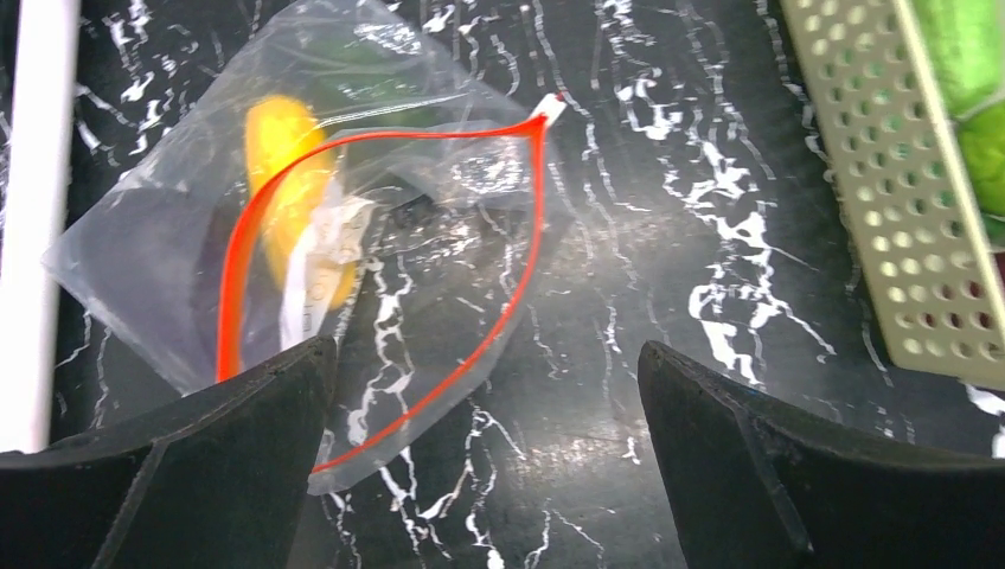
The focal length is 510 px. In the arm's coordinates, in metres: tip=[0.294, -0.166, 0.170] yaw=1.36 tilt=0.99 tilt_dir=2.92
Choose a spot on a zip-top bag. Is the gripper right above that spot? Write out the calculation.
Zip-top bag: at (392, 308)
Spot straight below the gripper: (484, 348)
Error right in the picture ≈ -0.054 m
Error up in the picture ≈ 0.023 m
Picture right, in the arm's axes = (cos(yaw), sin(yaw)) = (cos(1.36), sin(1.36)) = (0.209, 0.978)
Picture up, in the arm's axes = (-sin(yaw), cos(yaw)) = (-0.978, 0.209)
Move = error right × picture right + error up × picture up = -0.054 × (0.209, 0.978) + 0.023 × (-0.978, 0.209) = (-0.034, -0.048) m
Goal = tip + move = (0.294, -0.166) + (-0.034, -0.048) = (0.260, -0.214) m
Distance to move = √((-0.034)² + (-0.048)²) = 0.059 m
Lined up (within 0.02 m)? 0.059 ≥ 0.02, so no
